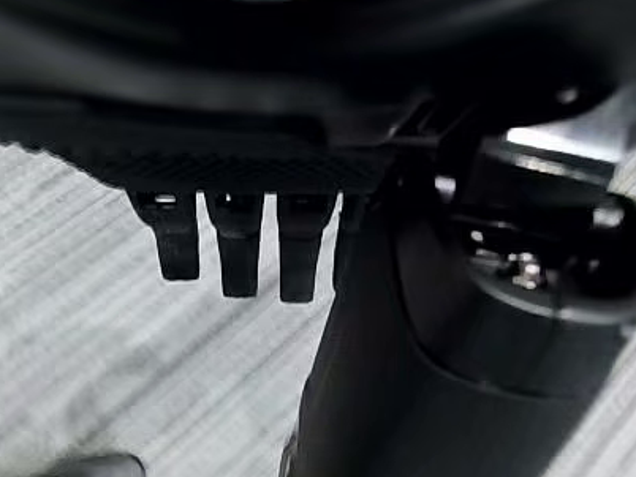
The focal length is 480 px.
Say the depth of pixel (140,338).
54.2 cm

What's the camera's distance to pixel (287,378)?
59.0 cm

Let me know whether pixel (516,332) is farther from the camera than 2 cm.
Yep

